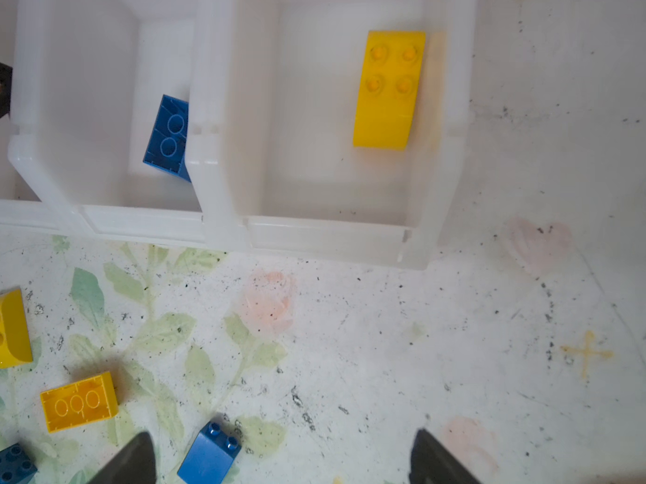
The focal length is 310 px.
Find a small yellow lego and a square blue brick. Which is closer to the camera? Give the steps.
Small yellow lego: at (392, 62), depth ≈ 17.4 cm
Square blue brick: at (2, 473), depth ≈ 26.6 cm
Comparison: 17.4 < 26.6
Closer to the camera: small yellow lego
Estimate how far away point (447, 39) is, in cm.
13.7
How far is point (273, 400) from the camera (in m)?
0.232
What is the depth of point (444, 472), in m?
0.074
